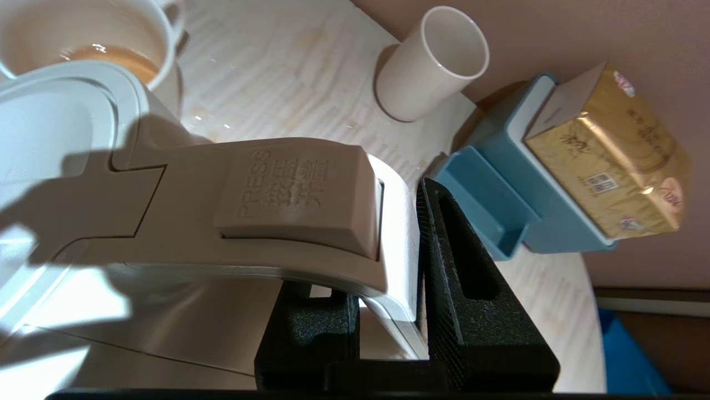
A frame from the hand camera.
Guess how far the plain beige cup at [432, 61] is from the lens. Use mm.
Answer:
299 mm
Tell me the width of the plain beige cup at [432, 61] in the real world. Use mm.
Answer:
65 mm
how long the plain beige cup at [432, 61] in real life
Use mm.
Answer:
117 mm
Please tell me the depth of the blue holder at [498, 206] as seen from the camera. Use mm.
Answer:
388 mm
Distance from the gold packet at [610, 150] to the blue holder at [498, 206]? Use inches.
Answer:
4.8 in
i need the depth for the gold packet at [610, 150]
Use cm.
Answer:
28.9 cm
